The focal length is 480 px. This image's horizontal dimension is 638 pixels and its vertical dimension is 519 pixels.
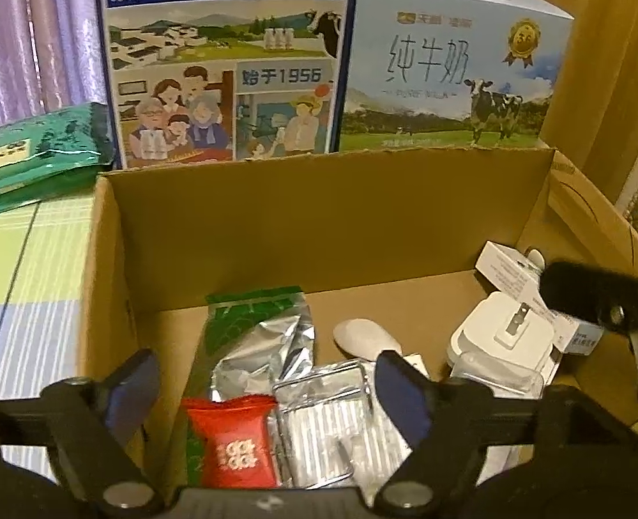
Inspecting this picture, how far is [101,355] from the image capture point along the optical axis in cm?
18.6

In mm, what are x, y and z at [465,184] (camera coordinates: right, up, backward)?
(109, 54, -338)

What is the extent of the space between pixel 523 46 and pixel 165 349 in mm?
467

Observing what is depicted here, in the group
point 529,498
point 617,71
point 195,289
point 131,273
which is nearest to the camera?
point 529,498

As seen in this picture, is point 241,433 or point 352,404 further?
point 352,404

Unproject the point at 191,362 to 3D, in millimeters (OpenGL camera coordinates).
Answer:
(-88, -73, -321)

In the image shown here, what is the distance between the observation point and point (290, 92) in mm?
434

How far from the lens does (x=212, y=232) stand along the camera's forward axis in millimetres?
305

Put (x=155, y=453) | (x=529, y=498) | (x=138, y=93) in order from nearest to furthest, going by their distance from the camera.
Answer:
(x=529, y=498) < (x=155, y=453) < (x=138, y=93)

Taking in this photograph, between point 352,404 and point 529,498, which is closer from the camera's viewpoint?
point 529,498

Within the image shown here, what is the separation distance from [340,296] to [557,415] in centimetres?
29.7

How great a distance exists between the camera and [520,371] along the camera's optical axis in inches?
10.74

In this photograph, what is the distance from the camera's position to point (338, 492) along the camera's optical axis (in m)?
0.063

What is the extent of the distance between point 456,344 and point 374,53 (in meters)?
0.282

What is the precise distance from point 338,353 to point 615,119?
0.810 metres

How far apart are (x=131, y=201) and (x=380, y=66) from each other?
285mm

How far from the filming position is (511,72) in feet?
1.550

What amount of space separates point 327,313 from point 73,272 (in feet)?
0.703

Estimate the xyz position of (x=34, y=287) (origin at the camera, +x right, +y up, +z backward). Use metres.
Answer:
(-0.235, -0.025, -0.344)

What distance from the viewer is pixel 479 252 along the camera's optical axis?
40.3 centimetres

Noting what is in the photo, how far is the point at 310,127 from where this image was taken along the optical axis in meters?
0.468

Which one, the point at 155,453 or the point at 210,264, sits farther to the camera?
the point at 210,264

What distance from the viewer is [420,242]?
369mm
